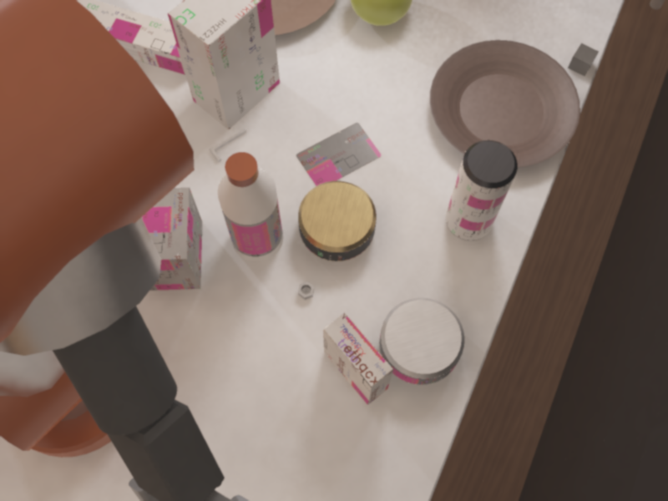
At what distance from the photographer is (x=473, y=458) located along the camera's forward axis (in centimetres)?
147.3

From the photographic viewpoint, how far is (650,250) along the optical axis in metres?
1.231

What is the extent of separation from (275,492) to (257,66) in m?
0.457

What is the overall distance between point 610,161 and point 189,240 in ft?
4.029

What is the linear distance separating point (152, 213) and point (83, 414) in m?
0.207

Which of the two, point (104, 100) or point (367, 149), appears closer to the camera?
point (104, 100)

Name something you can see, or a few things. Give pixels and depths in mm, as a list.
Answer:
- box (356, 358): 719 mm

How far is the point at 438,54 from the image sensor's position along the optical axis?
95.2 centimetres

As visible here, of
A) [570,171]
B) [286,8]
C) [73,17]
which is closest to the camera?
[73,17]

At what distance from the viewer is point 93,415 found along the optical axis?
37.5 centimetres

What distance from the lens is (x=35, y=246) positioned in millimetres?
292

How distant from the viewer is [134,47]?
0.921 meters

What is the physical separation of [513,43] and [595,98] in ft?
3.090

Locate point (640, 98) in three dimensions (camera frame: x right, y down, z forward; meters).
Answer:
(0.709, -0.352, 1.785)

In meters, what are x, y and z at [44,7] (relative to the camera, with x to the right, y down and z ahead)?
(-0.109, -0.092, 0.291)

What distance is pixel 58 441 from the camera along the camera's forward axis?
2.421ft

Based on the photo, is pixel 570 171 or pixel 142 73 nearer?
pixel 142 73

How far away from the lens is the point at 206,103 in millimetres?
897
